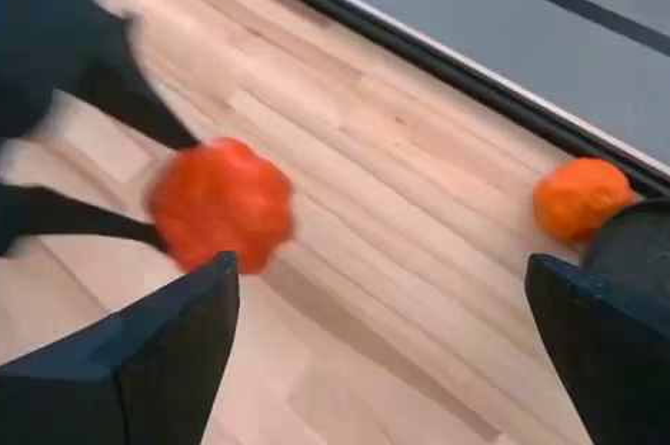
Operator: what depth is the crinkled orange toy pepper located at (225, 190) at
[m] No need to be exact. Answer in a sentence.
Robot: The crinkled orange toy pepper located at (225, 190) is at a depth of 0.23 meters.
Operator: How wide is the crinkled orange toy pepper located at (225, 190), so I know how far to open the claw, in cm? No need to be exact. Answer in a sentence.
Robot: In reality, the crinkled orange toy pepper located at (225, 190) is 7 centimeters wide.
